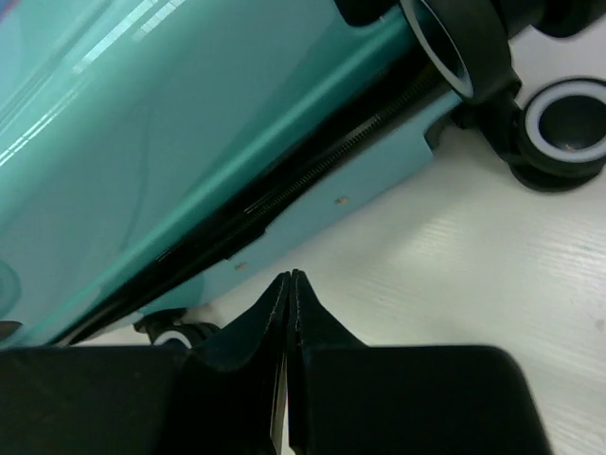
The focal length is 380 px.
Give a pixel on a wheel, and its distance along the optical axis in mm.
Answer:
(567,124), 212 mm

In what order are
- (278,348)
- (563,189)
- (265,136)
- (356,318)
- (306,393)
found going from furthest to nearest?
(356,318) → (563,189) → (265,136) → (278,348) → (306,393)

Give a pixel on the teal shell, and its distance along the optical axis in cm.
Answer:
[190, 124], 15.5 cm

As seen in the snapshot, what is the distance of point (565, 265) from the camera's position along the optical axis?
9.26 inches

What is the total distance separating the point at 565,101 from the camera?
21.4cm

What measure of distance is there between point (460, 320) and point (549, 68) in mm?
182

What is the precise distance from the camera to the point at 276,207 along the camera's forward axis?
19.8cm

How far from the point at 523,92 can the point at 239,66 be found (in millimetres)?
212

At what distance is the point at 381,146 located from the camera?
196mm

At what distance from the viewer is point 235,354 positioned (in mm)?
71

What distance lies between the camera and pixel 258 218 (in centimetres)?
20.2

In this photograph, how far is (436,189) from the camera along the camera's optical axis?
0.912 feet

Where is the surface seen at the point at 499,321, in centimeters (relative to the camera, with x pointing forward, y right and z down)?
(24.9, 13.0, 6.1)

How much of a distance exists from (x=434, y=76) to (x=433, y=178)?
125 millimetres

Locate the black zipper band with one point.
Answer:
(312, 166)

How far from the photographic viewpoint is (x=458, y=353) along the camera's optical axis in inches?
1.30

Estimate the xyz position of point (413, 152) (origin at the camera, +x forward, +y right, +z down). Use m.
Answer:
(0.226, 0.066, -0.047)

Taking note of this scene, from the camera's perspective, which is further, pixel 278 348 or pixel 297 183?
pixel 297 183

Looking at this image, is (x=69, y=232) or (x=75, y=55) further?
(x=69, y=232)
